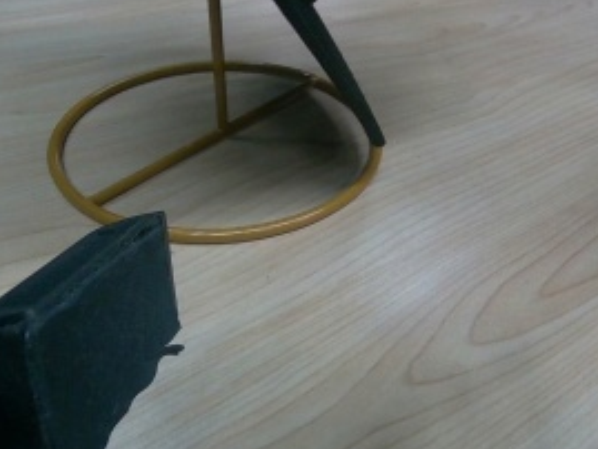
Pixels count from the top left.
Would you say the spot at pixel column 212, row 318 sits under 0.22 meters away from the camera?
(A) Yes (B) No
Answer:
(A) Yes
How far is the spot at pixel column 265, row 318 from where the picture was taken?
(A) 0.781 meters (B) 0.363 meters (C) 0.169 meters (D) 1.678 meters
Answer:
(C) 0.169 meters
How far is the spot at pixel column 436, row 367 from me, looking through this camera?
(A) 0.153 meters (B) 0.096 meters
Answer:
(A) 0.153 meters
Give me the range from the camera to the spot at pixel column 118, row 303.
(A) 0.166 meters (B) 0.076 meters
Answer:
(B) 0.076 meters
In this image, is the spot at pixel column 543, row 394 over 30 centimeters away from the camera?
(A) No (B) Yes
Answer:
(A) No
